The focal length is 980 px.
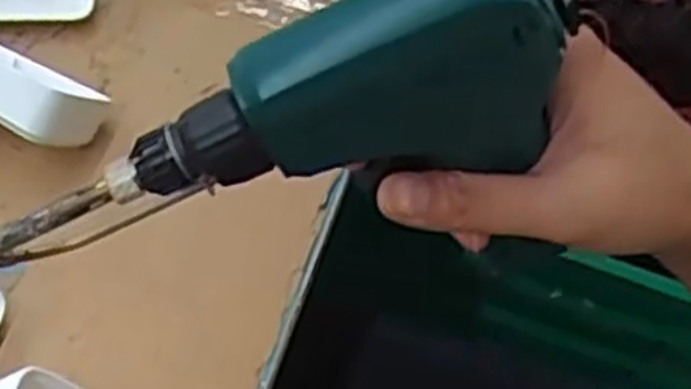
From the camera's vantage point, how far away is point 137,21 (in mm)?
509

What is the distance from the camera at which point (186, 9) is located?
1.697 ft

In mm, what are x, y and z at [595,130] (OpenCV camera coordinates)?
(80, -21, 334)

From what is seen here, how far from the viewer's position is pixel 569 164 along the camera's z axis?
330 millimetres

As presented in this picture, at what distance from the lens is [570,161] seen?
33.0 centimetres

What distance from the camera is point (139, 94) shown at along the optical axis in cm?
48.4

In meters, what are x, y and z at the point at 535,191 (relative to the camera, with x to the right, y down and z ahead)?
(0.060, -0.001, 0.326)

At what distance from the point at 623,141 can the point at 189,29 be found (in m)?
0.26

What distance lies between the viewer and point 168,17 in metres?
0.51

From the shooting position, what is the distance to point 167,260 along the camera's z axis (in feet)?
1.42

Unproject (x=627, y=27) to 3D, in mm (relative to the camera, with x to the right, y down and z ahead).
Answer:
(292, -174, 1083)

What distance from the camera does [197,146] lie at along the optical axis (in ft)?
0.91

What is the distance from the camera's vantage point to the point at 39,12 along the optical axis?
1.673ft

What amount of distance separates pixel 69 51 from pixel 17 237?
220 millimetres

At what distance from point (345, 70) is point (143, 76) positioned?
246 mm
